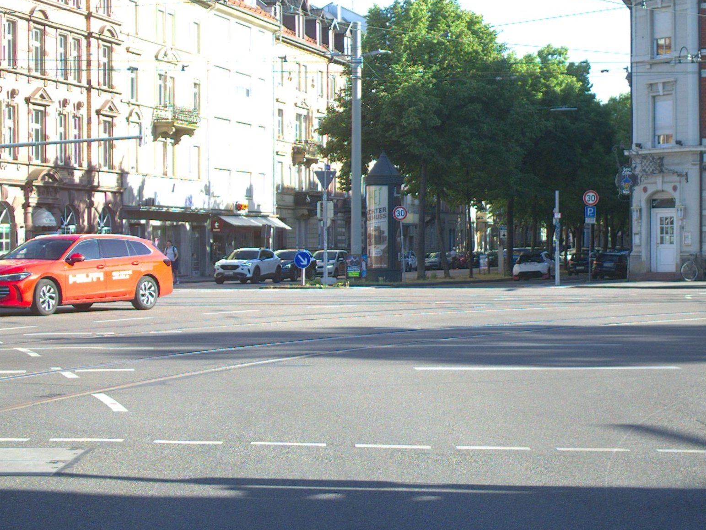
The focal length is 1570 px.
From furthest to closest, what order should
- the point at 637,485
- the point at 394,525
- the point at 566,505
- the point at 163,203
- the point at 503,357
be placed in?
the point at 163,203 → the point at 503,357 → the point at 637,485 → the point at 566,505 → the point at 394,525

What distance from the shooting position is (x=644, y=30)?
59.6 metres

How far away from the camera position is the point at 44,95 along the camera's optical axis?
67974 mm

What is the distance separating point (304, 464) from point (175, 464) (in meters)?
0.82

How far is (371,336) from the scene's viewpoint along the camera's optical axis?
22316 mm

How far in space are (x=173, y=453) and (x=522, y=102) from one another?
6005 centimetres

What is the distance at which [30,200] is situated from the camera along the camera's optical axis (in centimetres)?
6687

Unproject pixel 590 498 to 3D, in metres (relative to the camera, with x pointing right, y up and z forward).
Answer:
(1.36, -1.33, 8.97)

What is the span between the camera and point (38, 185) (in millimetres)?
67607

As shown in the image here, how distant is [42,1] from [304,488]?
6153cm

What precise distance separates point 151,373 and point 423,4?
5384 cm

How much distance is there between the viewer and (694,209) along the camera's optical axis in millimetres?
57576

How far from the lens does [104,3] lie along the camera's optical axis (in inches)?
2895

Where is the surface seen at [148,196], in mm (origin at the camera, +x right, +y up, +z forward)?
(-10128, 3363, 77653)

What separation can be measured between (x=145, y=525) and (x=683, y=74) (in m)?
52.6

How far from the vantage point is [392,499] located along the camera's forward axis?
29.1 ft

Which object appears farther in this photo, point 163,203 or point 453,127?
point 163,203

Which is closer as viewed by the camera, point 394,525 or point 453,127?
point 394,525

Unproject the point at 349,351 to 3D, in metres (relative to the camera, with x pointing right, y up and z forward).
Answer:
(-0.04, -1.04, 19.01)

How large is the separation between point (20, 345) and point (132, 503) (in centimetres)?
1192

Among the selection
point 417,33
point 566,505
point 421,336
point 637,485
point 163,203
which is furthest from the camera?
point 163,203

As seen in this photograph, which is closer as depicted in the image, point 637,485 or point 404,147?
point 637,485

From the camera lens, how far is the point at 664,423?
12523 millimetres
